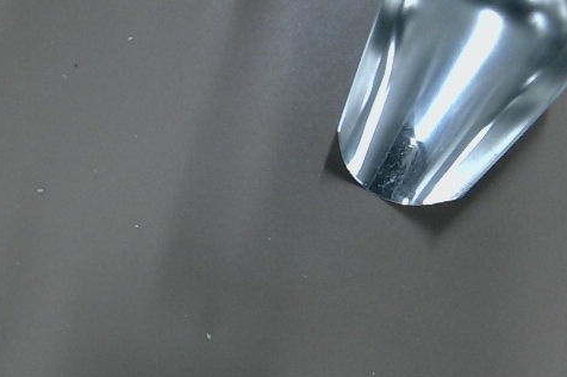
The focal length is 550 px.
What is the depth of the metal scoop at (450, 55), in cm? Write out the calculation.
True span ≈ 9.3 cm
Edges: (374, 27), (556, 95)
Apparent span = √((556 − 374)² + (95 − 27)²) = 194 px
Depth = focal length × true span / apparent span = 550 × 9.3 / 194 = 26.4 cm
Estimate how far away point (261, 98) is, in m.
0.298
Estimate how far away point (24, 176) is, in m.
0.298
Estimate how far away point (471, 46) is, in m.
0.271
